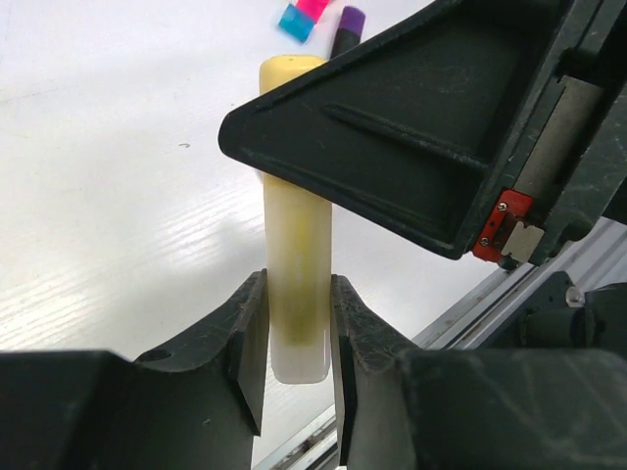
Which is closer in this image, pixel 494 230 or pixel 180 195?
pixel 494 230

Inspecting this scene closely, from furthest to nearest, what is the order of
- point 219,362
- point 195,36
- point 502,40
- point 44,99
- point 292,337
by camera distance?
point 195,36 > point 44,99 > point 292,337 > point 502,40 > point 219,362

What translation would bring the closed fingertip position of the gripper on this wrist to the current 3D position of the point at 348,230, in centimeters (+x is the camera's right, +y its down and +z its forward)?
(3.5, -2.5, 20.5)

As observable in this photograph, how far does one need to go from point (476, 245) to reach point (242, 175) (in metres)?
0.25

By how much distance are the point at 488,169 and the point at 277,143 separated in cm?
5.9

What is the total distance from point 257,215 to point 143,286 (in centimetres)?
10.3

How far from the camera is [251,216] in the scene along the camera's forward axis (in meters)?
0.32

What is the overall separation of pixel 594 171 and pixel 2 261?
12.11 inches

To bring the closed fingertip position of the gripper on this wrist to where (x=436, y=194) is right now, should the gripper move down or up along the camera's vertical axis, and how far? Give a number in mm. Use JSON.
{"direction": "up", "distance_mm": 29}

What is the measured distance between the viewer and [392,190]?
0.11 m

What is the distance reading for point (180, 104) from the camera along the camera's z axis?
31.3 cm

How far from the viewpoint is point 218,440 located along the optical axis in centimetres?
7.2

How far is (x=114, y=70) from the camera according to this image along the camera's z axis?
0.972 feet

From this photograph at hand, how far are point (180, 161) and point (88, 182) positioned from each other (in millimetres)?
67

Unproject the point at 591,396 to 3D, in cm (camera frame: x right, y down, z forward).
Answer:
(2.3, 1.3, 3.2)

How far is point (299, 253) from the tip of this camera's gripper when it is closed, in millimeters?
21

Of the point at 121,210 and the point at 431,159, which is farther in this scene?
the point at 121,210

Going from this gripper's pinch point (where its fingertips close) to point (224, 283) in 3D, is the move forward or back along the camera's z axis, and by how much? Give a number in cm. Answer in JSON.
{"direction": "forward", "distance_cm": 14.8}

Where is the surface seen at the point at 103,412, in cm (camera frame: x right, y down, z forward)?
(-2.1, 1.7, 3.8)

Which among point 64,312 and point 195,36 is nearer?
point 64,312

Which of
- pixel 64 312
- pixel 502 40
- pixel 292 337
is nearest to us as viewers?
pixel 502 40

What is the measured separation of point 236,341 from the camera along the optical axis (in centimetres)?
8.5

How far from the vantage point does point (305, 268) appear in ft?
0.44

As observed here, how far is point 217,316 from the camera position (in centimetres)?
10.0

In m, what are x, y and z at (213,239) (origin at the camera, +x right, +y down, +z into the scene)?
(-0.081, -0.001, 0.301)

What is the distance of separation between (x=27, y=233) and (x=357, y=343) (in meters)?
0.26

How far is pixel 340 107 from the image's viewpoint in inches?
4.23
